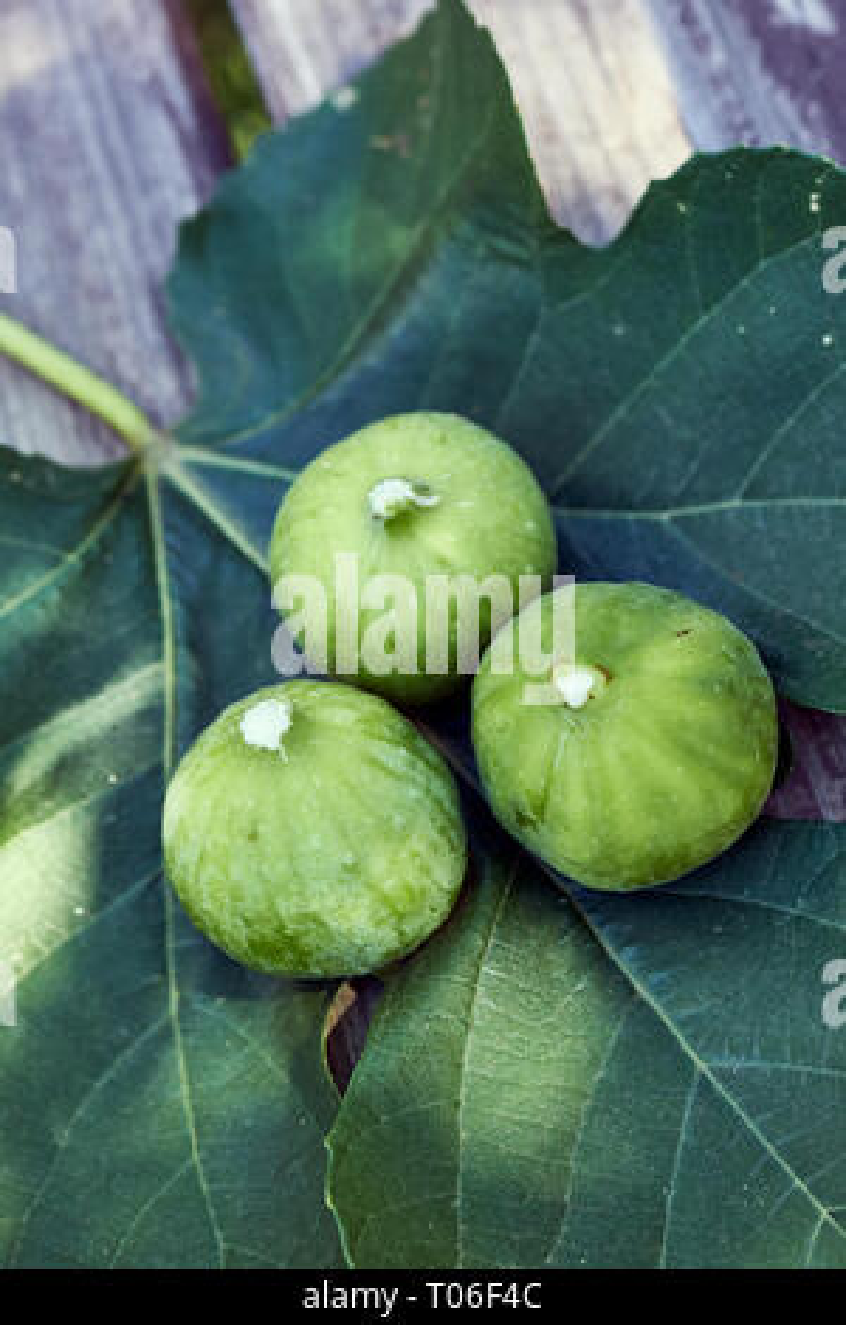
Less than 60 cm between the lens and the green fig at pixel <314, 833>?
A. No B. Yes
B
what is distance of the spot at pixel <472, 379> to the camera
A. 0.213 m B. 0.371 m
B
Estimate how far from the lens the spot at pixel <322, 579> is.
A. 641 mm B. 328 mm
B
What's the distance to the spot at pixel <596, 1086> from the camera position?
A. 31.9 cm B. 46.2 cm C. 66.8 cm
A
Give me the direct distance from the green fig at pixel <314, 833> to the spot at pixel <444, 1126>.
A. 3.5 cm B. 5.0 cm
B
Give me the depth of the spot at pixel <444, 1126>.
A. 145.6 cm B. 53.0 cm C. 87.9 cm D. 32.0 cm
D
